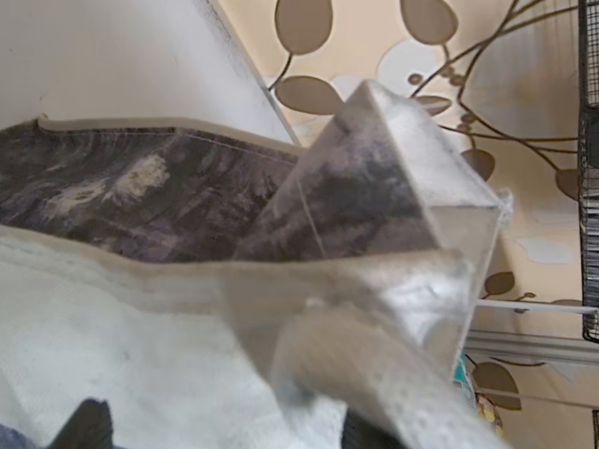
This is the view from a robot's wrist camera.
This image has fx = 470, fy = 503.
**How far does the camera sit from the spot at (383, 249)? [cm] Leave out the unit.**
10.4

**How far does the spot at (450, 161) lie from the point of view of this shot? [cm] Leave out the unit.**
17.2

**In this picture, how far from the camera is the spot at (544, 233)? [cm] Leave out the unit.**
75.7

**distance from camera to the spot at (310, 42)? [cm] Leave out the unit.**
56.7

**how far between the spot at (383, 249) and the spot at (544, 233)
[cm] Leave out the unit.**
73.5

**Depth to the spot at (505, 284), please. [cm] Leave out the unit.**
89.0

